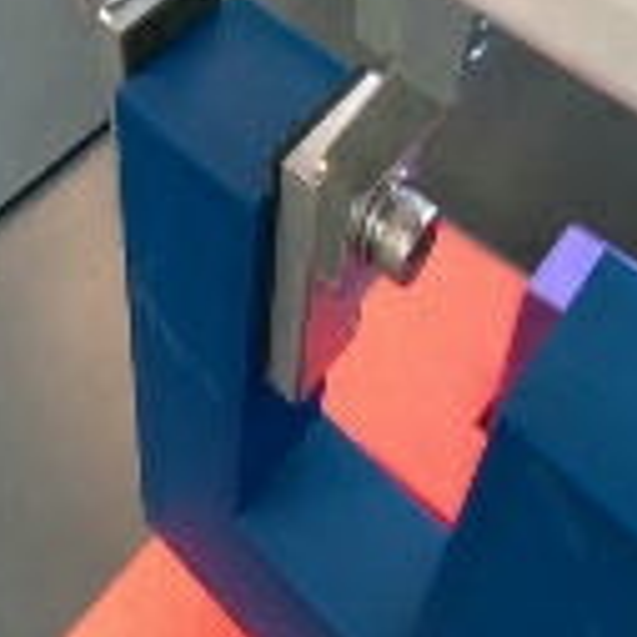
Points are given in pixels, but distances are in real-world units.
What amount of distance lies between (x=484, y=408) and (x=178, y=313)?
0.636ft

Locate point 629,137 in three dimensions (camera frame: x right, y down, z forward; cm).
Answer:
(15.3, -6.6, 42.9)

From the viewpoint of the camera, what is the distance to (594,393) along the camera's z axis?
0.11m

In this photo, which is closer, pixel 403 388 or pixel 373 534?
pixel 373 534

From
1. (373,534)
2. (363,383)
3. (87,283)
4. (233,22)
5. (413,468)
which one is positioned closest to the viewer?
(233,22)

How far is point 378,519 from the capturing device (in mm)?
172

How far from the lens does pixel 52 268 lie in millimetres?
419

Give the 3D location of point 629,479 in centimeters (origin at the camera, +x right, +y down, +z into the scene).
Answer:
(3.8, 1.5, 10.2)

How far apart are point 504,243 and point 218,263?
0.31 meters

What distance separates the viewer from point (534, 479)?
0.10 meters

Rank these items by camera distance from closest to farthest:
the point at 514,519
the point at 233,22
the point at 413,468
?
the point at 514,519, the point at 233,22, the point at 413,468

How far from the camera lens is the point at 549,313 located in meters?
0.27

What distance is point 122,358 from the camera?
1.272 feet

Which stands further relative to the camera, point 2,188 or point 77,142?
point 77,142

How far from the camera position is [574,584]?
0.11 metres

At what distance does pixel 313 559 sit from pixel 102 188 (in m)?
0.33

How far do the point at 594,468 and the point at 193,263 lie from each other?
2.63 inches

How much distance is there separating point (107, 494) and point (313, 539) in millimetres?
201

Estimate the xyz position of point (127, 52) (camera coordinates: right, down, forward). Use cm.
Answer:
(-3.2, -3.3, 13.0)

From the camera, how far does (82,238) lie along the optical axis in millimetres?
433

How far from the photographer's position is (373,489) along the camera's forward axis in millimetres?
175

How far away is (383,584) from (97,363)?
0.833ft
